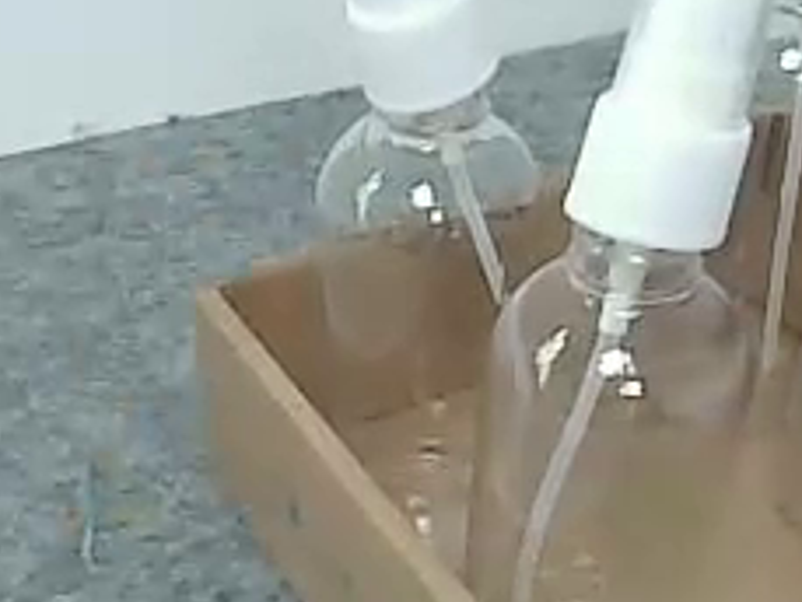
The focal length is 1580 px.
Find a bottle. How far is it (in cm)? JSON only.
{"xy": [621, 344], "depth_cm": 23.6}
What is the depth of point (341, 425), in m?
0.361
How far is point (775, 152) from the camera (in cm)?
33.0
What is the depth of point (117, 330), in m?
0.412
